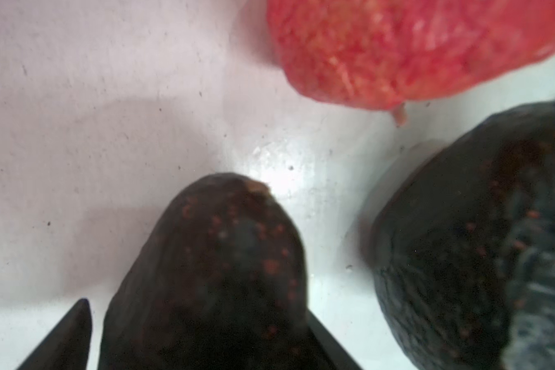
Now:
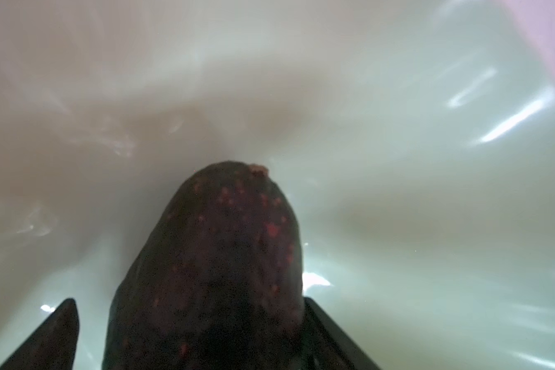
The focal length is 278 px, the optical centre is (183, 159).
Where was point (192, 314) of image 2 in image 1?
moved
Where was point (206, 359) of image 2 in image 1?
moved
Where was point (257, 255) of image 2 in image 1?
moved
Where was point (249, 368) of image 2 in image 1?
moved
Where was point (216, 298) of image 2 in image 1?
moved
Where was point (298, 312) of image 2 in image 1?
on the gripper
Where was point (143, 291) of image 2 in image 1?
on the gripper
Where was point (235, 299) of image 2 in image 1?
moved
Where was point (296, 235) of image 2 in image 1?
moved
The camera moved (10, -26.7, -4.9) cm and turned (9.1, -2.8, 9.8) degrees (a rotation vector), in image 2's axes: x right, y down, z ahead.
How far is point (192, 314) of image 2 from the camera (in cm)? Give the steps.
Same point in image 1: it moved, so can't triangulate
Estimated depth ≈ 6.6 cm
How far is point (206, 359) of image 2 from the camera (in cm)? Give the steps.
Same point in image 1: it moved, so can't triangulate
Estimated depth ≈ 6.5 cm
